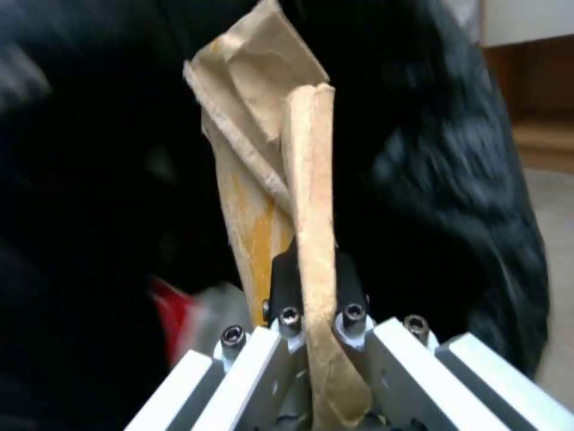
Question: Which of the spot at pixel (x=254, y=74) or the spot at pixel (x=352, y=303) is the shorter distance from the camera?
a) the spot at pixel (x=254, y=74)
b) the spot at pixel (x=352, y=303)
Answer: b

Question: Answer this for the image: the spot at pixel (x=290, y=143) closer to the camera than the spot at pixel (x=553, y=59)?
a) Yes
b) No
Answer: a

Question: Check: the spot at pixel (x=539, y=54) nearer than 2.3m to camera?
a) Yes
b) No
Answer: a

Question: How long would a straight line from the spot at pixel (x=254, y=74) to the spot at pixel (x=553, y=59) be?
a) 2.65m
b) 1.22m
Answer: b

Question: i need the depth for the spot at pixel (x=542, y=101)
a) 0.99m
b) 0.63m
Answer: a

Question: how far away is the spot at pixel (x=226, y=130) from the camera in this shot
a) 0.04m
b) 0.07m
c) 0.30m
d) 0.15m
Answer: d

